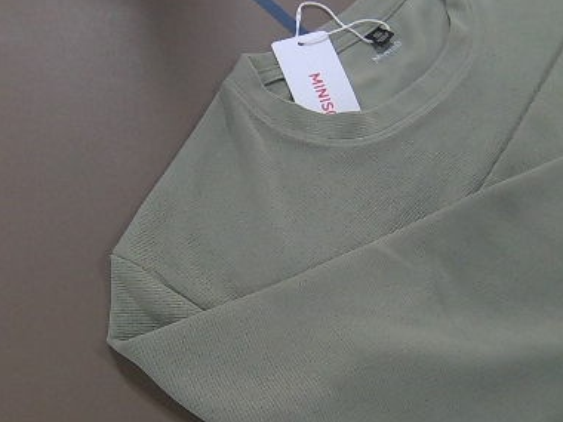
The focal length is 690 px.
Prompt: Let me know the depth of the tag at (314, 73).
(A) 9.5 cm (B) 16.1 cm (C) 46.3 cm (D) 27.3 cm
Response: (C) 46.3 cm

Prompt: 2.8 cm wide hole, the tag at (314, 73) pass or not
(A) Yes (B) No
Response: (B) No

